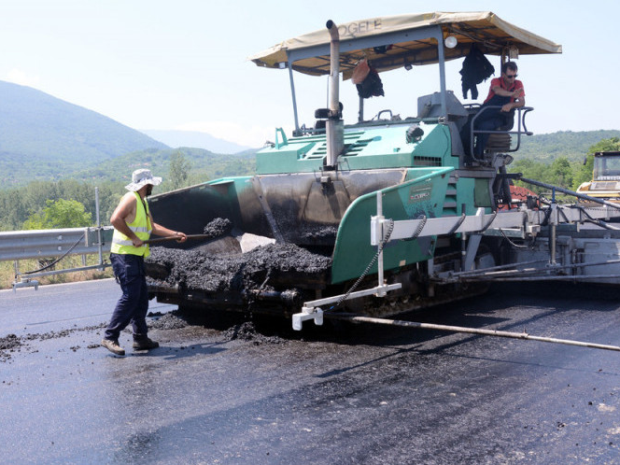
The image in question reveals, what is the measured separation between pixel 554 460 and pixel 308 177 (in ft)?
12.8

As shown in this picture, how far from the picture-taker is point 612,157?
2476 cm

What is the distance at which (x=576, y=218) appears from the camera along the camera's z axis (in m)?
8.94

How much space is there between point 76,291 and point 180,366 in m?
4.54

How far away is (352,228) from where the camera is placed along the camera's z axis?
566 centimetres

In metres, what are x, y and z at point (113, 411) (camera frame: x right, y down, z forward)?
(-1.13, 1.03, 4.17)

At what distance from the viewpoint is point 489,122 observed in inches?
325

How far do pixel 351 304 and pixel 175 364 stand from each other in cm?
165

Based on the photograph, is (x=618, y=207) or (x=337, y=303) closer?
(x=337, y=303)

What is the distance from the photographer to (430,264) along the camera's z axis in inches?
279

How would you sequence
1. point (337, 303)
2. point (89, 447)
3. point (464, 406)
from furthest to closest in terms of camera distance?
point (337, 303)
point (464, 406)
point (89, 447)

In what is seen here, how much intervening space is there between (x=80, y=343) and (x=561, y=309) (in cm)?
488

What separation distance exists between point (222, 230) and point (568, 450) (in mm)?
4450

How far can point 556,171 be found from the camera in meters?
62.2

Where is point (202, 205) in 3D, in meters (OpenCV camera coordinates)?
(-1.12, -0.28, 7.56)

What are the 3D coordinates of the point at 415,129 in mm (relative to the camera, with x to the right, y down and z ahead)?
(981, -961, 6970)

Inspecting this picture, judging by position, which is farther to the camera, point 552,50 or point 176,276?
point 552,50

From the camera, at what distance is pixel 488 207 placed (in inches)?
323

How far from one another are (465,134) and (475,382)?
3.71 meters

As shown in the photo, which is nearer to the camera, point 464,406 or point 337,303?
point 464,406

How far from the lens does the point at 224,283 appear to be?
617cm

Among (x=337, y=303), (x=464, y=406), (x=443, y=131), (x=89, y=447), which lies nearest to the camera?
(x=89, y=447)

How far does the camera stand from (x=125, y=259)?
5.85 m
